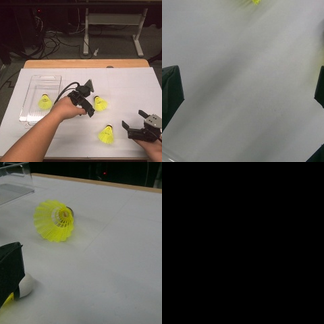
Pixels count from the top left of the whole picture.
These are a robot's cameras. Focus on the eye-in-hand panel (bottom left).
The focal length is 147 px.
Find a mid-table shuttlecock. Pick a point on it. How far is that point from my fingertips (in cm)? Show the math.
Where the fingertips would meet: at (94, 251), depth ≈ 11.2 cm
Mid-table shuttlecock: at (55, 221), depth ≈ 23.5 cm
Forward = object depth - fingertip depth = 23.5 - 11.2 = 12.3 cm
Right of the fingertips ≈ -5.3 cm
Down from the fingertips ≈ -4.2 cm
Distance = √(forward² + right² + down²) = √(12.3² + (-5.3)² + (-4.2)²) = 14.0 cm
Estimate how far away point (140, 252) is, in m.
0.20
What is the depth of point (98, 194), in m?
0.38
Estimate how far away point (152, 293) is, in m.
0.16
